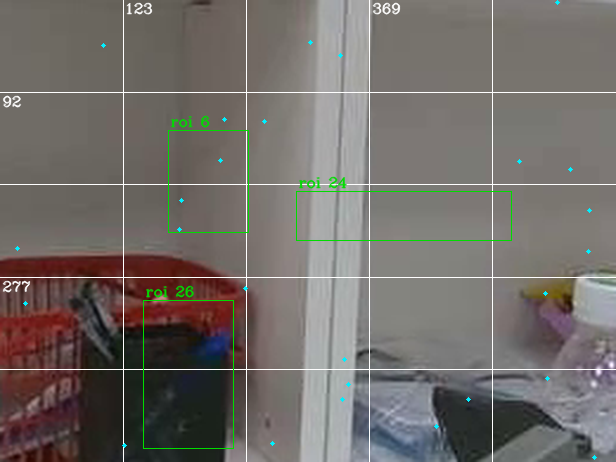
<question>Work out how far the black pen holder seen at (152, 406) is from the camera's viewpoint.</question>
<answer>About 530 millimeters</answer>
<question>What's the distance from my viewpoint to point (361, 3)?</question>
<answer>About 588 millimeters</answer>
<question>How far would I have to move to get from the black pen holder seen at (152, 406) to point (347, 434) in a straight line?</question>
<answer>About 158 millimeters</answer>
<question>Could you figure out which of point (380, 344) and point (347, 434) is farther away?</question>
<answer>Point (380, 344)</answer>
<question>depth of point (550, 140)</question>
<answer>About 989 millimeters</answer>
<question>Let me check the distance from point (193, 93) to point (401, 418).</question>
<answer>About 310 millimeters</answer>
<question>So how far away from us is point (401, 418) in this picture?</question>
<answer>About 655 millimeters</answer>
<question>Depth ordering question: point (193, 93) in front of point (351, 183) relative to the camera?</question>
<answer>No</answer>
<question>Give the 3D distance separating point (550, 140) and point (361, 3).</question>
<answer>About 456 millimeters</answer>
